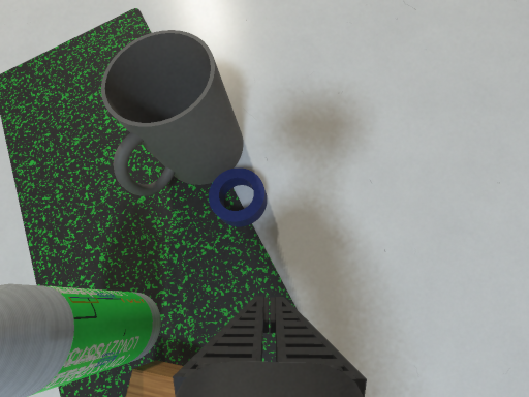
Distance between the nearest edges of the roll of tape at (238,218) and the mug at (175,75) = 0.5cm
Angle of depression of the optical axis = 69 degrees
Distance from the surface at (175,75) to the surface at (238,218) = 13.9cm
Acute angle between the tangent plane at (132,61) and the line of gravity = 0 degrees
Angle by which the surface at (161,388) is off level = 0 degrees
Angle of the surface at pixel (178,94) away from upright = 0 degrees
